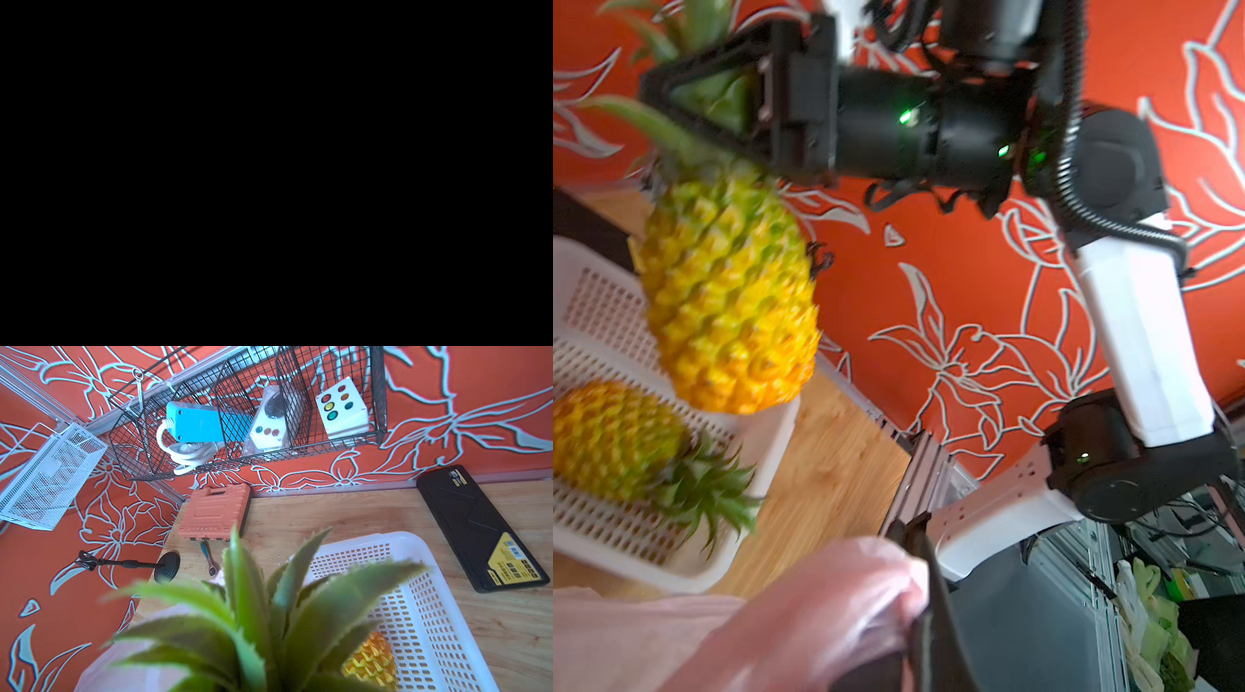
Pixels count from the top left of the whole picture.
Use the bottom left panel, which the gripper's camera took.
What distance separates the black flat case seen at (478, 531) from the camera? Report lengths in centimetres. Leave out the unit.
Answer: 37.0
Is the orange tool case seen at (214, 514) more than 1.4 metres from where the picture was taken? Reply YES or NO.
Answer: NO.
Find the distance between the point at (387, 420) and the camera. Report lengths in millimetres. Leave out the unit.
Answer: 393
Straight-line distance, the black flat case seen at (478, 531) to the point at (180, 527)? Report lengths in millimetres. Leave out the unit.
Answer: 821
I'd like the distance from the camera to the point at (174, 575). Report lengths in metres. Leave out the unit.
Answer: 0.706
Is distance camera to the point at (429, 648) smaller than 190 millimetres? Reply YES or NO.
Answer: NO.
